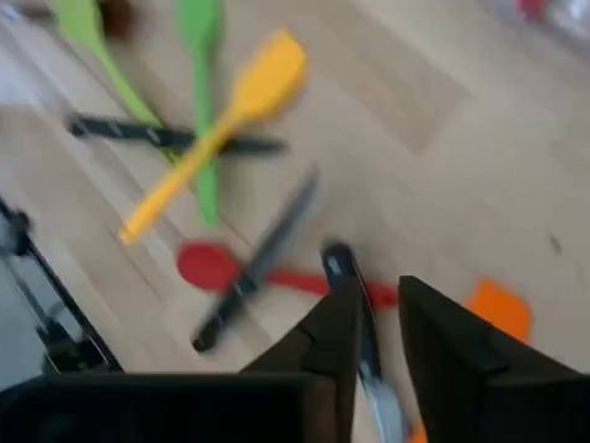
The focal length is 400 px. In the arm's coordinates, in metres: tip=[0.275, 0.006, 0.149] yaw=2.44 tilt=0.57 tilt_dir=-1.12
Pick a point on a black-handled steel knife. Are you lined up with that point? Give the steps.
Black-handled steel knife: pixel (245, 287)
Going straight down, the gripper lands at: (484, 224)
Error right in the image ≈ -0.163 m
Error up in the image ≈ -0.055 m
Image right, in the arm's axes = (cos(yaw), sin(yaw)) = (cos(2.44), sin(2.44)) = (-0.764, 0.645)
Image up, in the arm's axes = (-sin(yaw), cos(yaw)) = (-0.645, -0.764)
Move = error right × image right + error up × image up = -0.163 × (-0.764, 0.645) + (-0.055) × (-0.645, -0.764) = (0.160, -0.063) m
New position = tip + move = (0.275, 0.006) + (0.160, -0.063) = (0.435, -0.057) m
Distance to move = √(0.160² + (-0.063)²) = 0.172 m
Lined up (within 0.02 m)? 0.172 ≥ 0.02, so no
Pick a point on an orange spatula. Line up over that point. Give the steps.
Orange spatula: pixel (269, 81)
Going straight down, the gripper lands at: (484, 224)
Error right in the image ≈ -0.150 m
Error up in the image ≈ 0.096 m
Image right, in the arm's axes = (cos(yaw), sin(yaw)) = (cos(2.44), sin(2.44)) = (-0.764, 0.645)
Image up, in the arm's axes = (-sin(yaw), cos(yaw)) = (-0.645, -0.764)
Move = error right × image right + error up × image up = -0.150 × (-0.764, 0.645) + 0.096 × (-0.645, -0.764) = (0.053, -0.170) m
New position = tip + move = (0.275, 0.006) + (0.053, -0.170) = (0.328, -0.164) m
Distance to move = √(0.053² + (-0.170)²) = 0.178 m
Lined up to begin with (within 0.02 m)? 0.178 ≥ 0.02, so no
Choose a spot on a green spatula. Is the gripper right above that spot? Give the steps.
Green spatula: pixel (79, 30)
Going straight down, the gripper lands at: (484, 224)
Error right in the image ≈ -0.363 m
Error up in the image ≈ 0.162 m
Image right, in the arm's axes = (cos(yaw), sin(yaw)) = (cos(2.44), sin(2.44)) = (-0.764, 0.645)
Image up, in the arm's axes = (-sin(yaw), cos(yaw)) = (-0.645, -0.764)
Move = error right × image right + error up × image up = -0.363 × (-0.764, 0.645) + 0.162 × (-0.645, -0.764) = (0.173, -0.358) m
New position = tip + move = (0.275, 0.006) + (0.173, -0.358) = (0.448, -0.352) m
Distance to move = √(0.173² + (-0.358)²) = 0.398 m
Lined up (within 0.02 m)? 0.398 ≥ 0.02, so no
